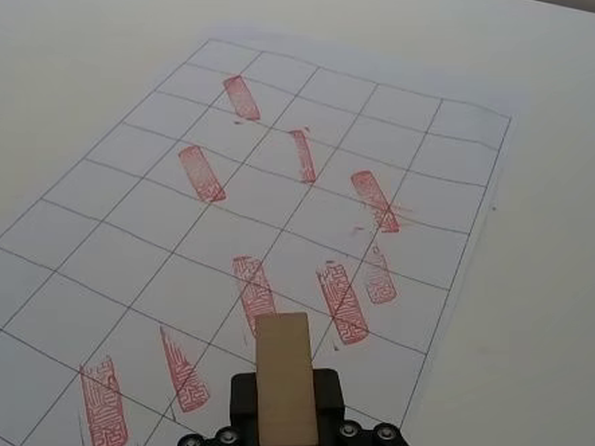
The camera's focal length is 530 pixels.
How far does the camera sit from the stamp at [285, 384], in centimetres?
16.8 cm
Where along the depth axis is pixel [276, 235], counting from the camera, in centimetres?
25.3 cm
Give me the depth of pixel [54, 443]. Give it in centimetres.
20.1 cm
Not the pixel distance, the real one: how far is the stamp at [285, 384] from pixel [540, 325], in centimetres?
12.1 cm
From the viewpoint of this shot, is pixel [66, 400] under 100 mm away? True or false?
false
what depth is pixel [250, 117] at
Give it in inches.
11.6 in
